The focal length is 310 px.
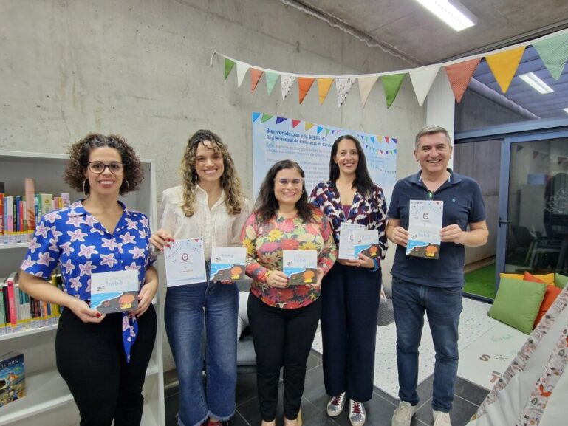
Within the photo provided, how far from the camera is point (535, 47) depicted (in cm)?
140

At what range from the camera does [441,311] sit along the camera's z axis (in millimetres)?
1543

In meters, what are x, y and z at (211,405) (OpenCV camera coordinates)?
(-0.39, 1.07, 1.78)

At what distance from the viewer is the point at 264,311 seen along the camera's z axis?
158cm

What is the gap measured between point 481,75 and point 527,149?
144cm

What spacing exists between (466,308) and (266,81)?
11.4 ft

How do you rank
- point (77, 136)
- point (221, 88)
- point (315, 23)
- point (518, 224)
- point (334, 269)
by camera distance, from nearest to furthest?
point (334, 269), point (77, 136), point (221, 88), point (315, 23), point (518, 224)

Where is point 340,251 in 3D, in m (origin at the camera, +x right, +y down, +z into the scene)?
(0.30, 0.19, 1.56)

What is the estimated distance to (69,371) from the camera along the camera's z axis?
4.36ft

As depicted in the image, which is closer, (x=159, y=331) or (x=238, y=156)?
(x=159, y=331)

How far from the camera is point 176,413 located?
210 centimetres

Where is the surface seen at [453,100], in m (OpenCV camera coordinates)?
(2.33, -1.55, 4.04)

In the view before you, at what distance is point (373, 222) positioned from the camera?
1.69 meters

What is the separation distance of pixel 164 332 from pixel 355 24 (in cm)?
346

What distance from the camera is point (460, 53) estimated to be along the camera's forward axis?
12.3 ft

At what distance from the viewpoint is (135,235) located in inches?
58.1

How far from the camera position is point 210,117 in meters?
2.57

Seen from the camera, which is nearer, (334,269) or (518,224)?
(334,269)

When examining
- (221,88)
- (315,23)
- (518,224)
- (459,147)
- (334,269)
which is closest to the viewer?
(334,269)

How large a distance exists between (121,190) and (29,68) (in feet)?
3.49

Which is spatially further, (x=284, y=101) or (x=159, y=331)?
(x=284, y=101)

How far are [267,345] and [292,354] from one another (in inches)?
5.7

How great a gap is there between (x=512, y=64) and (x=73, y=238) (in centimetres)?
222
